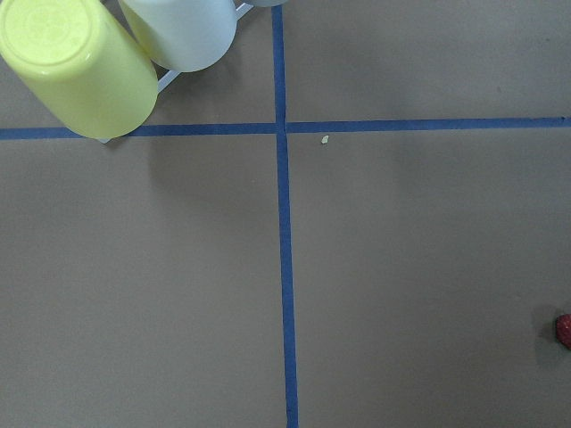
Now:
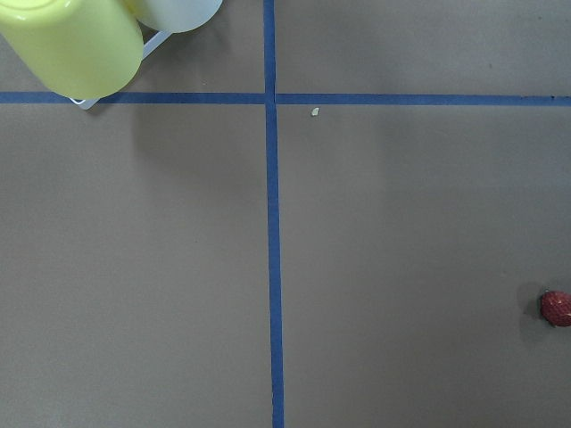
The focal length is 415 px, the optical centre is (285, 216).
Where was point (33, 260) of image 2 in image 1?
[55, 289]
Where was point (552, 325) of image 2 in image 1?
[568, 349]
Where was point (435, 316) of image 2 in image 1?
[449, 340]
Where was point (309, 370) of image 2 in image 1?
[323, 395]
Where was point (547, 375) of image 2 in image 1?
[565, 399]
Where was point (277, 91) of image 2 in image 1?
[288, 120]
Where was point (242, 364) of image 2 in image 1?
[256, 389]
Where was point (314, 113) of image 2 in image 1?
[324, 141]
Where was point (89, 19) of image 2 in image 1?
[106, 69]
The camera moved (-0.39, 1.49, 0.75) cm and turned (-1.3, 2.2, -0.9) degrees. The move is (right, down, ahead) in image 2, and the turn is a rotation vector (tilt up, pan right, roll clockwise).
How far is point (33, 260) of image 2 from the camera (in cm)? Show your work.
Same point in image 1: (55, 289)
Lens distortion: small
Without the rotation = (55, 289) rotated by (1.3, -2.2, 0.9) degrees = (34, 277)
Parallax in y = 277 - 260 = 17 px
Pixels from centre = 277 - 216 = 61 px
Depth = (focal length * move down - pixels from centre * move ahead) / parallax = (415 * 1.49 - 61 * 0.75) / 17 = (618.35 - 45.75) / 17 = 572.6 / 17 = 33.7 cm
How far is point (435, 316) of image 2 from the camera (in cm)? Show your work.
Same point in image 1: (449, 340)
Lens distortion: small
Without the rotation = (449, 340) rotated by (1.3, -2.2, 0.9) degrees = (428, 331)
Parallax in y = 331 - 316 = 15 px
Pixels from centre = 331 - 216 = 115 px
Depth = (focal length * move down - pixels from centre * move ahead) / parallax = (415 * 1.49 - 115 * 0.75) / 15 = (618.35 - 86.25) / 15 = 532.1 / 15 = 35.5 cm
